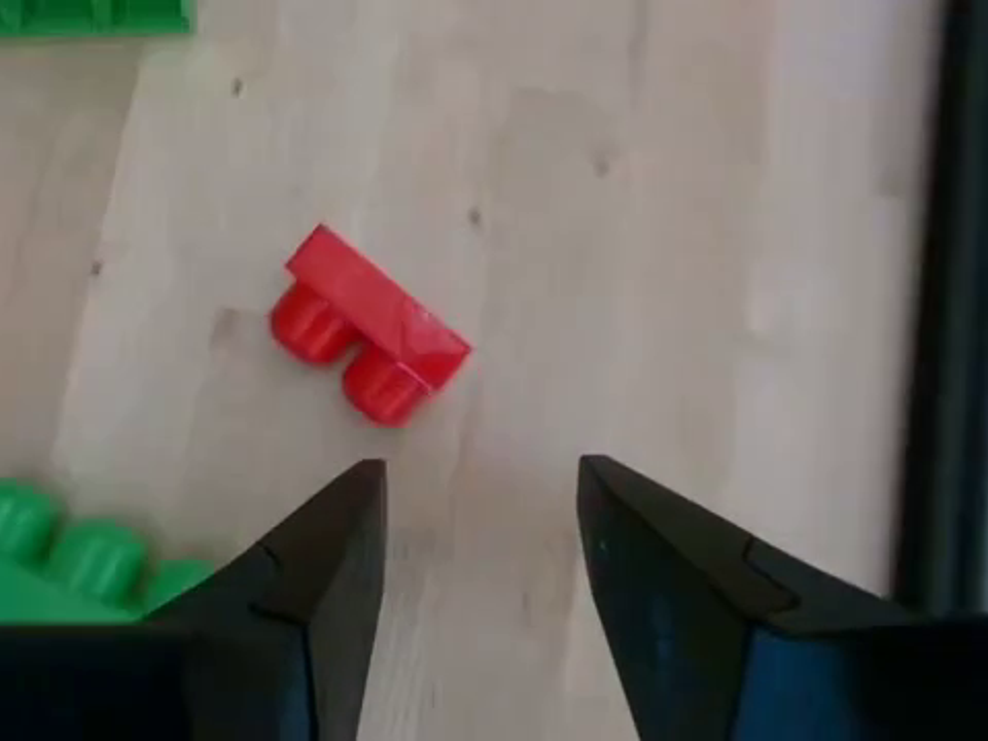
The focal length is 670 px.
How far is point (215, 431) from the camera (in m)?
0.230
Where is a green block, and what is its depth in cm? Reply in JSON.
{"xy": [11, 567], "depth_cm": 19.6}
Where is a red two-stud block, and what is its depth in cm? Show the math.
Position in the image: (344, 307)
Edge pixels: (292, 275), (431, 391)
Size in the image = sqrt((431 - 292)^2 + (391 - 275)^2) = 181 px
Physical size: about 5.8 cm
Depth = focal length * physical size / size in the image = 670 * 5.8 / 181 = 21.5 cm
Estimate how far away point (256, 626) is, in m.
0.058
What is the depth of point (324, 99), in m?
0.246
